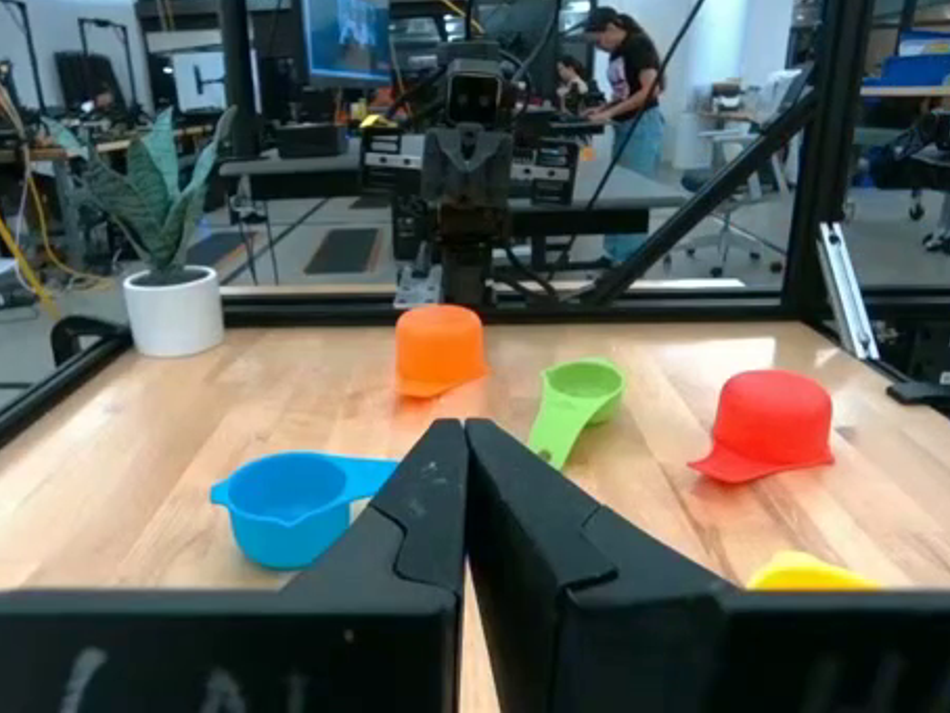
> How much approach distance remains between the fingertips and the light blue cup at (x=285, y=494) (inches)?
That'd be 10.2in.
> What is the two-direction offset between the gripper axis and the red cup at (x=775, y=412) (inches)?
Move 9.5in right and 5.6in down.
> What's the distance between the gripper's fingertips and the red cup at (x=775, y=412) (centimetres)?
Looks like 42.0cm.
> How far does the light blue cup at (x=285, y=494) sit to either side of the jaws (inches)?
It's 3.2in left.
